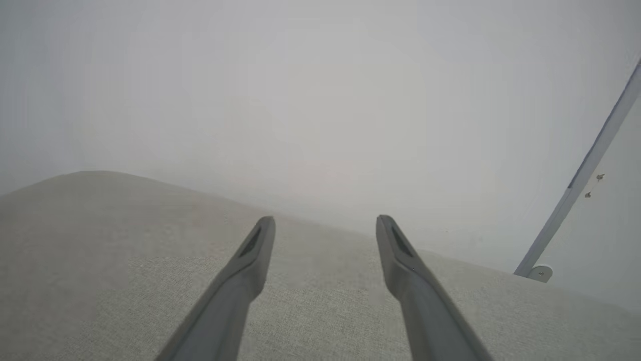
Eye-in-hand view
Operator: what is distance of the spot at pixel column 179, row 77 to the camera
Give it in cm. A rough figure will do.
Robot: 52 centimetres
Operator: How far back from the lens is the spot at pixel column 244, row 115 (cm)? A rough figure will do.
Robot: 51 centimetres
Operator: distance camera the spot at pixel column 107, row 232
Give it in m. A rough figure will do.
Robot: 0.32 metres
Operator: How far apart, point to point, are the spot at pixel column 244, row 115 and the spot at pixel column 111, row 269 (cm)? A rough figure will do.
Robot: 35 centimetres
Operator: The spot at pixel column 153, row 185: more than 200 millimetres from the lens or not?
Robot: Yep
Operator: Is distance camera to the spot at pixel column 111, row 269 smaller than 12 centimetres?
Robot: Nope
